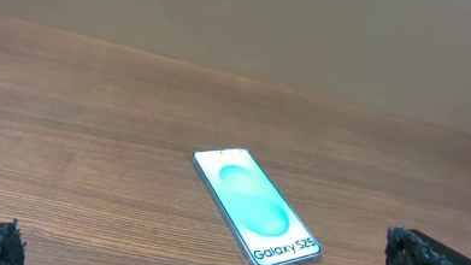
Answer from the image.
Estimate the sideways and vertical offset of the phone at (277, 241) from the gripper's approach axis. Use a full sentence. It's 0.056 meters right and 0.176 meters down in the gripper's frame.
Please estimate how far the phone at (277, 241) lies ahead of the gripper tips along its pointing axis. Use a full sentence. The approach depth from the fingertips to the phone is about 0.178 meters.
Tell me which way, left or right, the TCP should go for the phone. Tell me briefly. The phone lies to the gripper's right.
